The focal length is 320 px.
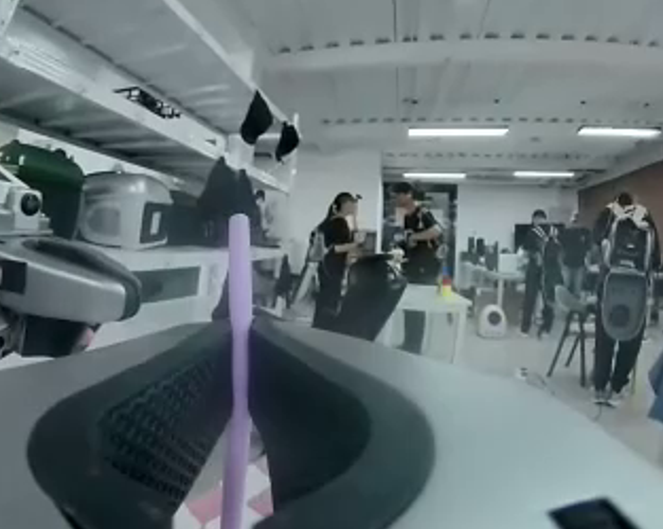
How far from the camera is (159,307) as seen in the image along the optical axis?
184.3 cm

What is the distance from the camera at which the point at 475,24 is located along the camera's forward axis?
2117mm

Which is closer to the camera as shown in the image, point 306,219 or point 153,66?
point 153,66

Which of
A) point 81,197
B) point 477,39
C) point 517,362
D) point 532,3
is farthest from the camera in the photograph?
point 517,362

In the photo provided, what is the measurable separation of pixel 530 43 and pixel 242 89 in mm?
2623

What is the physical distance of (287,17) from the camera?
211.2 cm

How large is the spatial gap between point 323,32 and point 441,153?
3720 mm

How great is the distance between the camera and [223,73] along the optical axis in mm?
1221

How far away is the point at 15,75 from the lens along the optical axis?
390mm

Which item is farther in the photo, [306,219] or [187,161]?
[306,219]

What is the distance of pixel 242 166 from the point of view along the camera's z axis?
4.550ft

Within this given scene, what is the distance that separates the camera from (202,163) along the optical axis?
148.3cm

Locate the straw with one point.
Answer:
[238,413]

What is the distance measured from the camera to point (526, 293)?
165.50 inches

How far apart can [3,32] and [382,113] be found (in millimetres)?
4429

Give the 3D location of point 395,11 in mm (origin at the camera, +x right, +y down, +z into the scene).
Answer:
(603, -1901, 2014)

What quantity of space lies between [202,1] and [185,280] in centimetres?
207.6

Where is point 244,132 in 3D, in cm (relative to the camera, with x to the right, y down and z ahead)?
(-40.7, -62.4, 140.0)
